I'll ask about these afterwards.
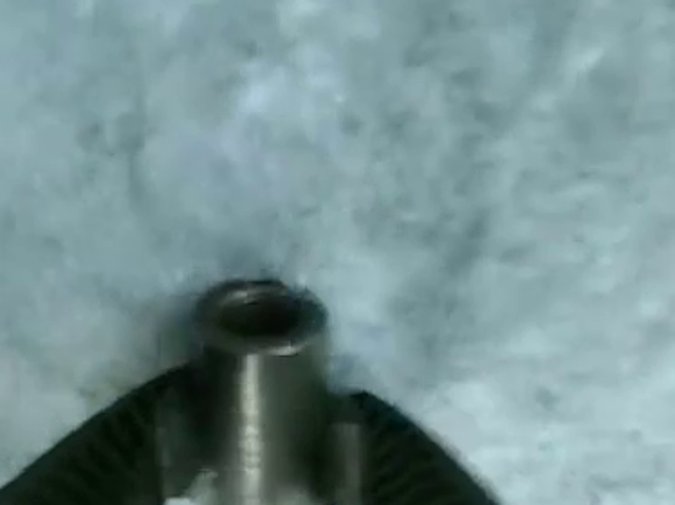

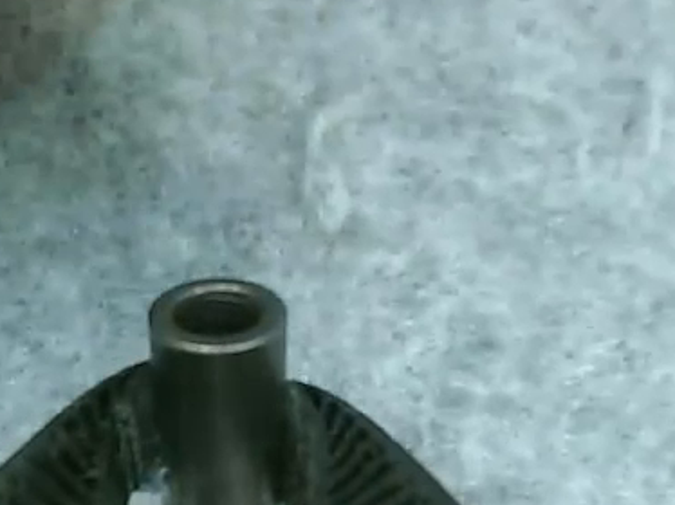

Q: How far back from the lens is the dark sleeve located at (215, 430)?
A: 109 millimeters
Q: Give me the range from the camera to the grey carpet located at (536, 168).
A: 140 millimeters
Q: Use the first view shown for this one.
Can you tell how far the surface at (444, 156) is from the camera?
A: 121 millimeters
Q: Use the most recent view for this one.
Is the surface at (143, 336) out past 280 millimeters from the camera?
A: no
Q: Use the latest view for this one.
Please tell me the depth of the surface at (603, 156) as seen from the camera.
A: 140 millimeters
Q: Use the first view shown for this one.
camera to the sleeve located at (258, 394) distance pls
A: 110 millimeters
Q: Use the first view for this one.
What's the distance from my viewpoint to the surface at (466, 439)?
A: 144 millimeters
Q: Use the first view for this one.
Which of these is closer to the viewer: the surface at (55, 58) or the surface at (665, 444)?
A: the surface at (55, 58)
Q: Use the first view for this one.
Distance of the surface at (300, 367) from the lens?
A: 111 millimeters
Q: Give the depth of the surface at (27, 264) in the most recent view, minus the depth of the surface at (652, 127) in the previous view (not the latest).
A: 24 millimeters
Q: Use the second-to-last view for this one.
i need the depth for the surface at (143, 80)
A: 114 millimeters
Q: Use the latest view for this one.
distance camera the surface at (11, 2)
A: 138 millimeters
